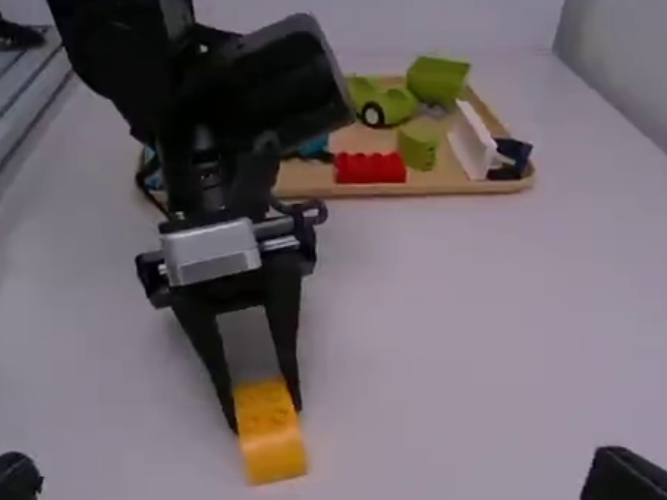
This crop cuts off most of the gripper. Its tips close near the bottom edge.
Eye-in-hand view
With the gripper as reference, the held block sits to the left.
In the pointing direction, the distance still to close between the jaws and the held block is 16.5 centimetres.
